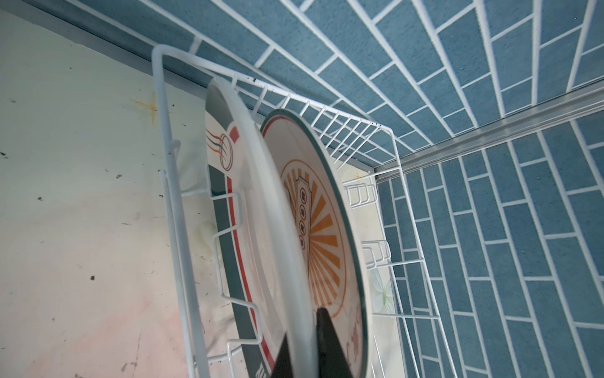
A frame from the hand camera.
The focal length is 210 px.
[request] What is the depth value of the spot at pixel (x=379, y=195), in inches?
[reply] 24.5in from the camera.
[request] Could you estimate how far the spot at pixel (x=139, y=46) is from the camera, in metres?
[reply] Approximately 0.219m.
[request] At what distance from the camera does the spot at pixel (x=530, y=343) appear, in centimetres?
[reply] Looks like 37.2cm.
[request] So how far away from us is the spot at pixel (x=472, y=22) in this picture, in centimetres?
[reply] I'd say 22.6cm.
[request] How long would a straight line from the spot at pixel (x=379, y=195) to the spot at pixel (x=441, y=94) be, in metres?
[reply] Just about 0.325m.
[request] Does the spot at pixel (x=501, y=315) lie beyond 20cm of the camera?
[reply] Yes
